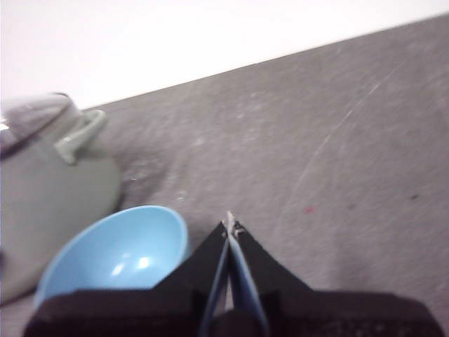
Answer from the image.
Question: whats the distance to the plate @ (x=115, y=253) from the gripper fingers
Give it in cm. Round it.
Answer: About 20 centimetres

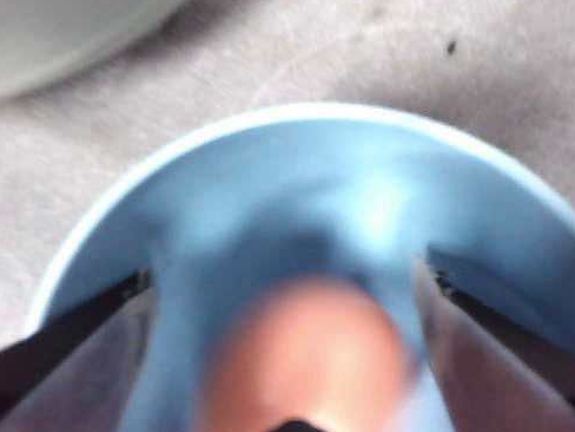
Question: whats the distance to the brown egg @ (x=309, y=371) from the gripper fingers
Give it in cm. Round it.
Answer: About 2 centimetres

